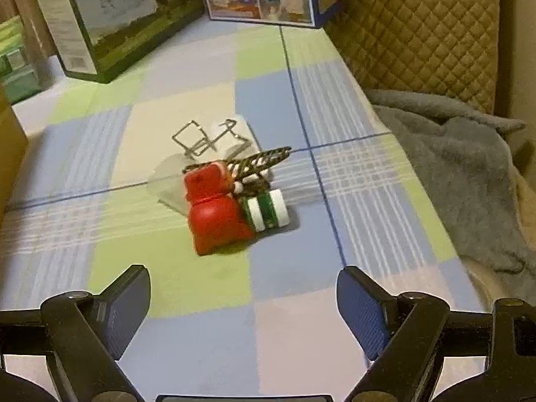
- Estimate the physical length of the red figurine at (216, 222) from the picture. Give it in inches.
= 2.7
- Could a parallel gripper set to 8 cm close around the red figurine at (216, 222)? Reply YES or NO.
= YES.
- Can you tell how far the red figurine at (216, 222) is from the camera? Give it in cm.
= 36.0
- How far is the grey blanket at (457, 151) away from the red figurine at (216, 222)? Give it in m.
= 0.545
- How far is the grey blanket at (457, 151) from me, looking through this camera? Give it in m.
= 0.724
